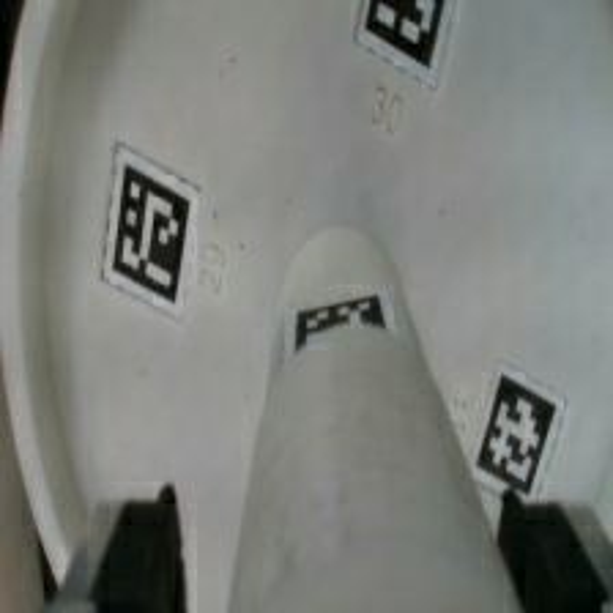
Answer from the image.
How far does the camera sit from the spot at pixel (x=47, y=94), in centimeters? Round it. 12cm
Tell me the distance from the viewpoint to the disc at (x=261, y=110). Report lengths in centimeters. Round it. 13cm
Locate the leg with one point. (x=351, y=411)
